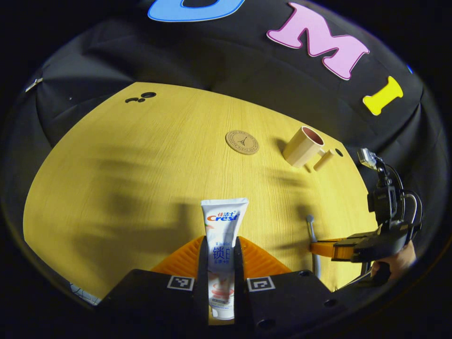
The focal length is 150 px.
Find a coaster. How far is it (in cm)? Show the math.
Location: (242, 141)
Opposite edges: (226, 134), (258, 150)
Size in the image = sqrt((258 - 226)^2 + (150 - 134)^2) = 36 px
Real size ≈ 9.4 cm
Depth = focal length * real size / size in the image = 150 * 9.4 / 36 = 39.2 cm
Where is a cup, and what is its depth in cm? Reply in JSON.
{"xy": [304, 146], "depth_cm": 32.4}
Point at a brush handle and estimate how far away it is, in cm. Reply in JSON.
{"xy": [311, 230], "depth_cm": 26.6}
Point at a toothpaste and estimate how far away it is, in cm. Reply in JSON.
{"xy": [223, 230], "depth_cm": 12.9}
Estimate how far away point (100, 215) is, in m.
0.171
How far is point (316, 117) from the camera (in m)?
0.535
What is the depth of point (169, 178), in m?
0.255
